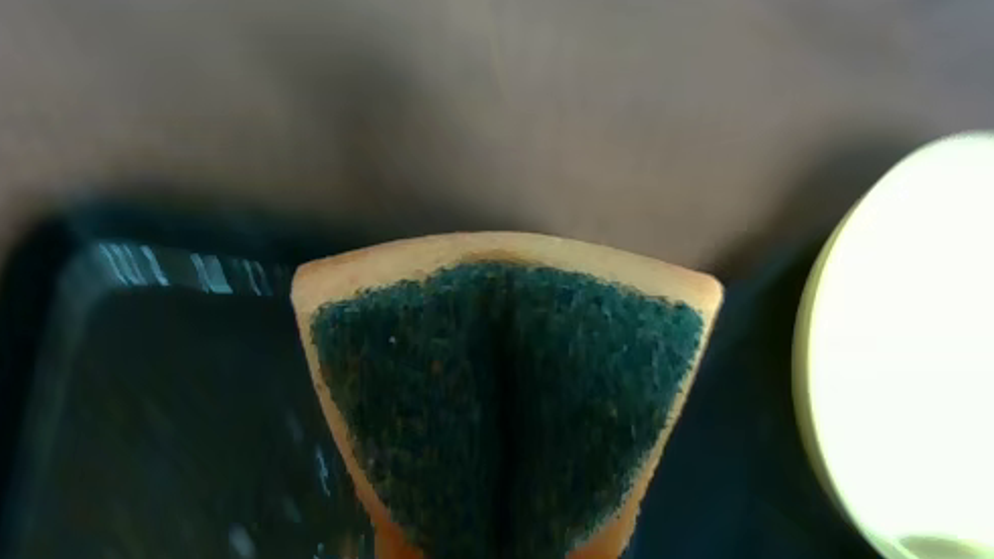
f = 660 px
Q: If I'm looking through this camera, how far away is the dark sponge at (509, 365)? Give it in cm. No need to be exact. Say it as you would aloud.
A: Eight centimetres.
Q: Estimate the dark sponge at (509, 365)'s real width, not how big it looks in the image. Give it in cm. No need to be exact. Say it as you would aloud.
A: Four centimetres.
